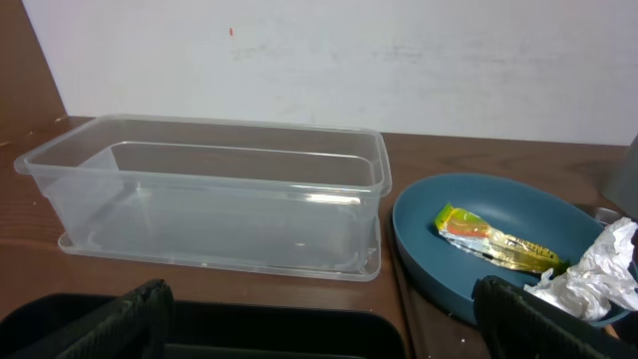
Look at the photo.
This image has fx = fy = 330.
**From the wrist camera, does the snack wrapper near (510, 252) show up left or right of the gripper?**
Confirmed: right.

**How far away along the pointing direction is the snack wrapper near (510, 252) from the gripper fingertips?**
Around 7.3 inches to go.

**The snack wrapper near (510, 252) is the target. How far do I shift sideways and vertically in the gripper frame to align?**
You'd move 7.4 inches right and 5.3 inches down.

